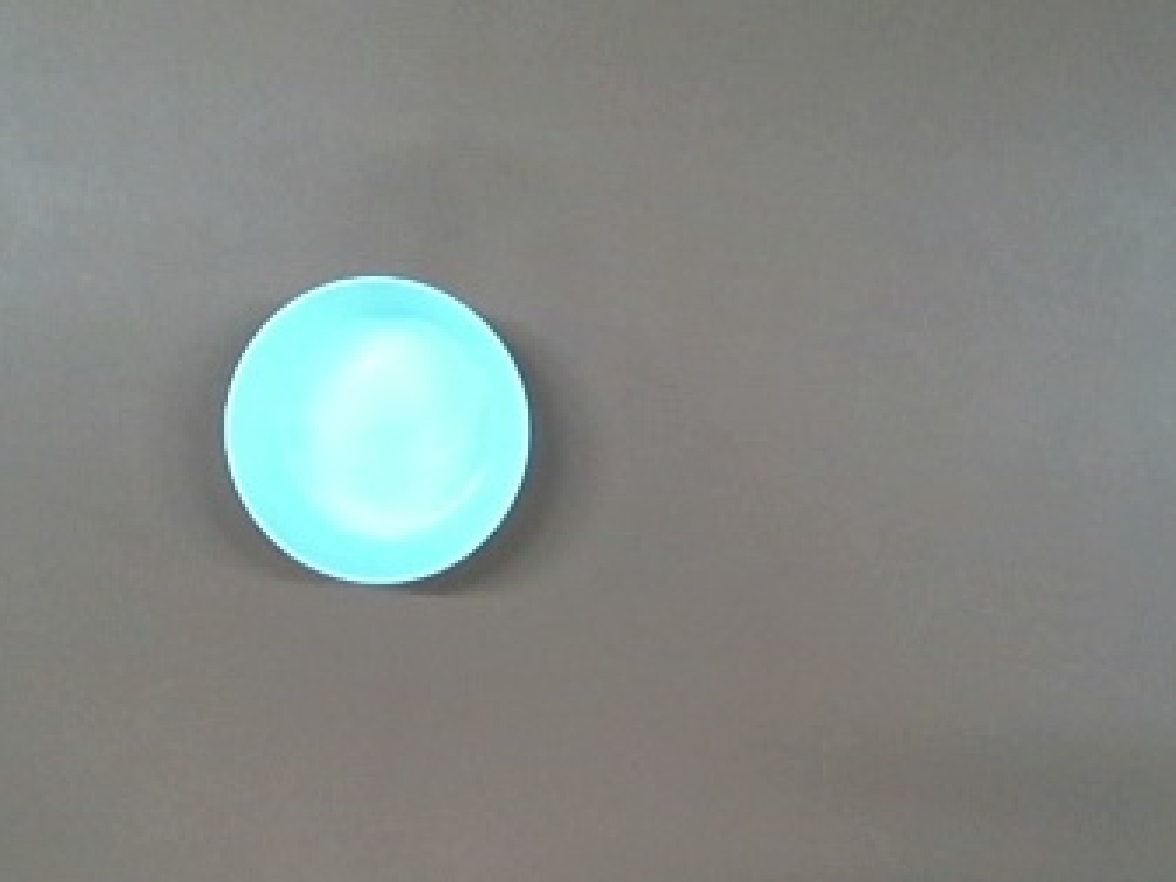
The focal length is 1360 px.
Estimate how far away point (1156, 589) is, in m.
0.57
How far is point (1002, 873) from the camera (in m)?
0.59
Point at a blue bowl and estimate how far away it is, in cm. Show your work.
Pixel: (379, 432)
Edges: (222, 432), (533, 432)
Span in the image = 533 − 222 = 311 px
Physical span ≈ 12.4 cm
Distance from the camera = focal length × physical span ÷ span in the image = 1360 × 12.4 ÷ 311 = 54.2 cm
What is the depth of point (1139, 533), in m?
0.56
